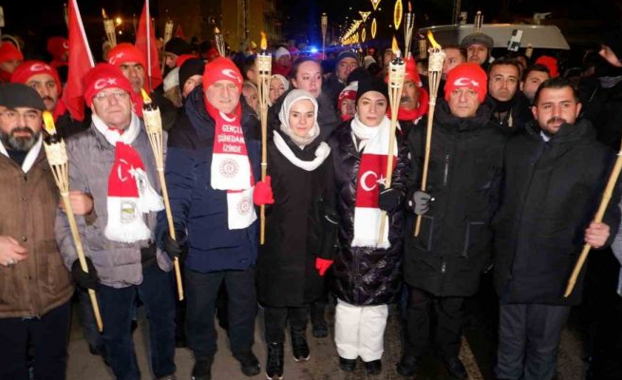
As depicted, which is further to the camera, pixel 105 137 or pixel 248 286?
pixel 248 286

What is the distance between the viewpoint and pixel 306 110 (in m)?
3.74

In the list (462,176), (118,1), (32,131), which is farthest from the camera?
(118,1)

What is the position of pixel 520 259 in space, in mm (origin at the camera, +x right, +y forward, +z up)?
(1551, 3483, -516)

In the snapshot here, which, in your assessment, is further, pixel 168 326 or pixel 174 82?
pixel 174 82

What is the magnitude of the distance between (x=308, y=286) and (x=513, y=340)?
5.53ft

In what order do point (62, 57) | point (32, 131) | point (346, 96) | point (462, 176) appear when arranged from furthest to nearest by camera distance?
1. point (62, 57)
2. point (346, 96)
3. point (462, 176)
4. point (32, 131)

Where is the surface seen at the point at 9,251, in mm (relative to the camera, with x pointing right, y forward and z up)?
(-1832, 2804, -372)

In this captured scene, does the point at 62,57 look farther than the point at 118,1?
No

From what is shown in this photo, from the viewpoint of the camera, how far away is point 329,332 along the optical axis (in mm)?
4797

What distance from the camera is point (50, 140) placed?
8.77 ft

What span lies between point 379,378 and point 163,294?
1.99 metres

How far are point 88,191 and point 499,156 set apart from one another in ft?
9.86

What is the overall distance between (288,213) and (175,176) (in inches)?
37.2

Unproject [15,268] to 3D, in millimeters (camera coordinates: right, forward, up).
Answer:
(-1904, 2979, -505)

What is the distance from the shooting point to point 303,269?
3953 millimetres

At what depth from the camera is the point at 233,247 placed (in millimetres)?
3708

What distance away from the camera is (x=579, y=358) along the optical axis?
440cm

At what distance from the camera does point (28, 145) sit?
2.96 meters

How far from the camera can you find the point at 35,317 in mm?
3072

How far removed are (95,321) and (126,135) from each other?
1.91 meters

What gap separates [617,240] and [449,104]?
5.02ft

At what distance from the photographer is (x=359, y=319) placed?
4.01 metres
